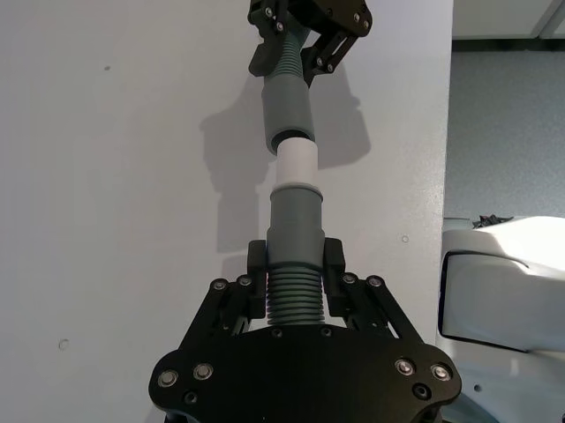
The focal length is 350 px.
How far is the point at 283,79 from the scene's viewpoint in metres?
0.19

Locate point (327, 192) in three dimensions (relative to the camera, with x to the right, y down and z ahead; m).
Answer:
(0.033, -0.015, 0.253)

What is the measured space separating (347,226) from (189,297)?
11.6 cm

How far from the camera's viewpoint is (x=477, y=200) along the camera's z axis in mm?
964

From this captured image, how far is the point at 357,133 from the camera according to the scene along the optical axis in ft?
0.89

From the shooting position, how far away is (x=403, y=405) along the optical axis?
95 mm

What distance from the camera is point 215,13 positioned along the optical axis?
1.115 feet

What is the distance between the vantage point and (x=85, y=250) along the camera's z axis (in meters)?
0.24

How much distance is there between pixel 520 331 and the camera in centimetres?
56.3

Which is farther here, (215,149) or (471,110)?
(471,110)

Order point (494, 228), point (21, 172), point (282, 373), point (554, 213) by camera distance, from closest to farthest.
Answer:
point (282, 373) < point (21, 172) < point (494, 228) < point (554, 213)

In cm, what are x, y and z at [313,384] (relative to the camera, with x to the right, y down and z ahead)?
(0.9, 5.0, 10.0)

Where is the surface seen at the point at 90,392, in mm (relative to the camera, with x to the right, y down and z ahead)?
(-111, 105, 200)

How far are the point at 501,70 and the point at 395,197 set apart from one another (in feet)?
3.90

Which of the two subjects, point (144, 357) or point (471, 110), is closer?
point (144, 357)

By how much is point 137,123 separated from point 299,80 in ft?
0.51

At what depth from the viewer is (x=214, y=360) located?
0.356ft

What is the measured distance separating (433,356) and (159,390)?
0.276 feet

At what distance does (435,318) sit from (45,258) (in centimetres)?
25.9

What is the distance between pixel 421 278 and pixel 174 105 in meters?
0.23

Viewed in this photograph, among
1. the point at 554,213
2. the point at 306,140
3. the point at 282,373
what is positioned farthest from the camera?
the point at 554,213

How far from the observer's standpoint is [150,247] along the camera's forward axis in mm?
238

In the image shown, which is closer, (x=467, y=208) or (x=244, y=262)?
(x=244, y=262)
